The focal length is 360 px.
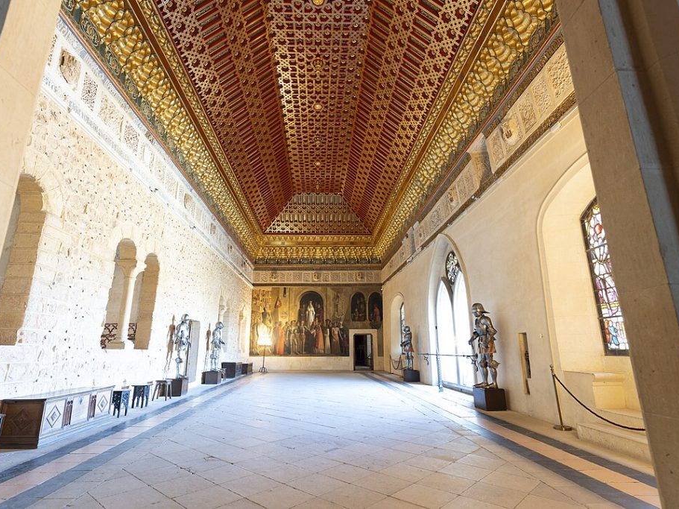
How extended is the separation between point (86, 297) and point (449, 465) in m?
5.03

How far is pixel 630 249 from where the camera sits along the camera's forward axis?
58.5 inches

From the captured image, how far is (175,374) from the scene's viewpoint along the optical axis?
824cm

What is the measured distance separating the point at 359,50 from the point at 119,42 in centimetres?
501

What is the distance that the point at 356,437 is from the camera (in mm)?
4247

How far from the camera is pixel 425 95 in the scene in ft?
25.7

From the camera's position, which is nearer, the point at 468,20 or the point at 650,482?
the point at 650,482

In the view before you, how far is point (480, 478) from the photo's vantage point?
2.87 metres

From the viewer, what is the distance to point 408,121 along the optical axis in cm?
898

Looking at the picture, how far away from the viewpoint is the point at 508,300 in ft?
19.9

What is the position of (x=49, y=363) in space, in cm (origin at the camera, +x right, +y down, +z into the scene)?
(-356, 133, 427)

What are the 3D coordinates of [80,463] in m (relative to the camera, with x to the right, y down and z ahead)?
(-2.32, 1.87, 3.11)

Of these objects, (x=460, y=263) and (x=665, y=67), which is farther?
(x=460, y=263)

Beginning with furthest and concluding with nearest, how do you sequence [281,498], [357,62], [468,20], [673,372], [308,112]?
[308,112] → [357,62] → [468,20] → [281,498] → [673,372]

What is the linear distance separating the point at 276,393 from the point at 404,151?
286 inches

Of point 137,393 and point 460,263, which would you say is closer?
point 137,393

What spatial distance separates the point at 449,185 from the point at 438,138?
116 centimetres

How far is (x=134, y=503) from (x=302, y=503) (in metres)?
1.10

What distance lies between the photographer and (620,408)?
4.10 m

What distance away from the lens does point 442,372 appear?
34.8 ft

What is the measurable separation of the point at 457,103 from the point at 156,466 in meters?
7.50

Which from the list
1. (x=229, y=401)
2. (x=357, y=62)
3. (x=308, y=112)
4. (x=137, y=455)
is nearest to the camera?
(x=137, y=455)

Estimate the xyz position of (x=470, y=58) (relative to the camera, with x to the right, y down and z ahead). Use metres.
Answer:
(2.26, -3.39, 6.25)
